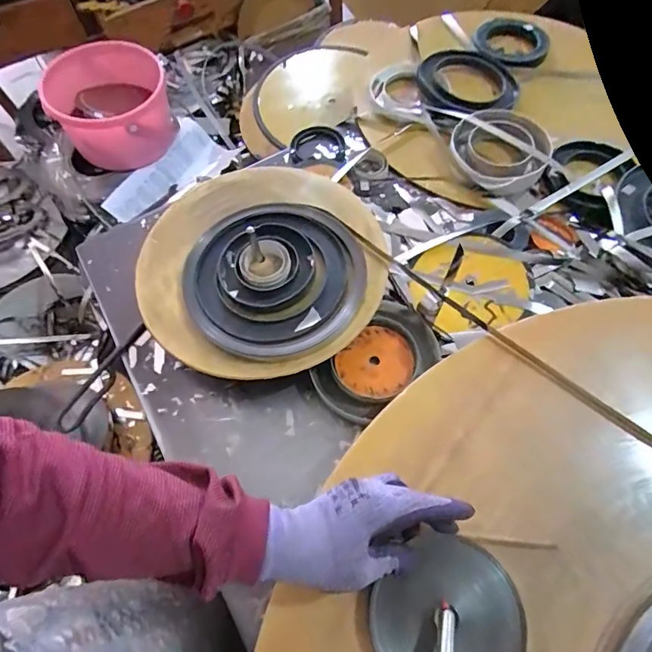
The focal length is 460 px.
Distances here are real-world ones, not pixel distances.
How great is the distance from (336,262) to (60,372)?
0.63 metres

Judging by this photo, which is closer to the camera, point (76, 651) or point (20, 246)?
point (76, 651)

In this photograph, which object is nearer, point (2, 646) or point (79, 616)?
point (2, 646)

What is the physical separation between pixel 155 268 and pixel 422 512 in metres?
0.39

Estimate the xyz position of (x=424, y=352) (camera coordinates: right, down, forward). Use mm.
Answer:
(112, 30, 522)

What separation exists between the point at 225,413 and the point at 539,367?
1.113 ft

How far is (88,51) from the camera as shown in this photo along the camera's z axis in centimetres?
84.2

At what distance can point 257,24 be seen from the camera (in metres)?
1.09

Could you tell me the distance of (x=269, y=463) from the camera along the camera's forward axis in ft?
1.61

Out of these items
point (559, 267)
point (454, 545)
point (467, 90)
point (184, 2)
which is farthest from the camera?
point (184, 2)

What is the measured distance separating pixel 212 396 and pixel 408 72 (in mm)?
593

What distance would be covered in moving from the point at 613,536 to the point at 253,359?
361 millimetres

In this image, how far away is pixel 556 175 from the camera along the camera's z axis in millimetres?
636

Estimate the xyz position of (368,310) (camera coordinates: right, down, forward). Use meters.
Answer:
(0.047, -0.017, 0.500)

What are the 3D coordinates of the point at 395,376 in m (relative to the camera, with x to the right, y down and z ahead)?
(0.078, 0.056, 0.514)

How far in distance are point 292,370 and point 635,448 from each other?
332mm

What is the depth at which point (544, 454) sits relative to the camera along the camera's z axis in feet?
1.41

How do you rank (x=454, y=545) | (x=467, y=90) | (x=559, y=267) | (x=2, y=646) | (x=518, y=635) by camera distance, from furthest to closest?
(x=467, y=90)
(x=559, y=267)
(x=454, y=545)
(x=518, y=635)
(x=2, y=646)

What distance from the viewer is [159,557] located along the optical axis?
0.989ft

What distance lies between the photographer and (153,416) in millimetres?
519

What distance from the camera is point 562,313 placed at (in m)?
0.49

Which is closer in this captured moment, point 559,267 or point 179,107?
point 559,267

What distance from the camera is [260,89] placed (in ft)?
2.95
